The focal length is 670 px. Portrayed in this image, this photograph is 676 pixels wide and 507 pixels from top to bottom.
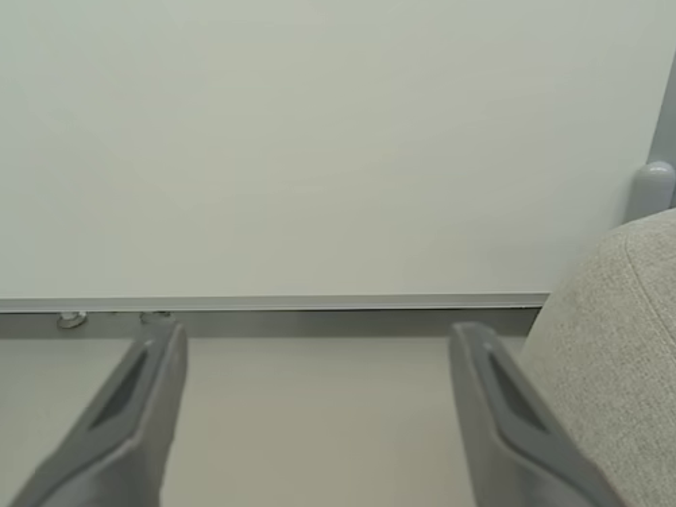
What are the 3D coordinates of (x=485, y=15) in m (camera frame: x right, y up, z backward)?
(0.128, 0.208, -0.597)

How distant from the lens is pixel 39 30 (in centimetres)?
59.8

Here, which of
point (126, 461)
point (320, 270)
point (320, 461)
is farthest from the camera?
point (320, 270)

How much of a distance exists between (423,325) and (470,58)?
0.35 metres

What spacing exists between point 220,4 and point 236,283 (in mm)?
308

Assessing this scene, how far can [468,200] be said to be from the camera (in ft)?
2.29

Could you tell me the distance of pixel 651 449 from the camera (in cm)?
29.9

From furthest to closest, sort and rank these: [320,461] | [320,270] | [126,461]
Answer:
[320,270] > [320,461] > [126,461]

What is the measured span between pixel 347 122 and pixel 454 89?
0.10 metres

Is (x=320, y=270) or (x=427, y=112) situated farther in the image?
(x=320, y=270)

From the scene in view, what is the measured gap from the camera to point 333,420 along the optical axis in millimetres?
709

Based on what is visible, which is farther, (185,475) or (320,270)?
(320,270)

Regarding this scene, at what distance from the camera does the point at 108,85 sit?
628 mm

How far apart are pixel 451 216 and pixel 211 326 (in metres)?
0.34

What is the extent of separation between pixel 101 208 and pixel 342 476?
380 mm

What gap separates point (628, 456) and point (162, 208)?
52.9 centimetres

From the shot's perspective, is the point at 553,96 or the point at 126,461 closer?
the point at 126,461

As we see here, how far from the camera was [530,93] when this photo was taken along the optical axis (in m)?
0.63

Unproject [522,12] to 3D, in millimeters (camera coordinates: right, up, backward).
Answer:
(161, 209, -596)

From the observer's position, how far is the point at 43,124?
25.56 inches

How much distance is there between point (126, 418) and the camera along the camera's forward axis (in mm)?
84

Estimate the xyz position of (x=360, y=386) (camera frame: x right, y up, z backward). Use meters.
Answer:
(0.026, -0.153, -0.750)

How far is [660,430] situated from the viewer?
0.30m
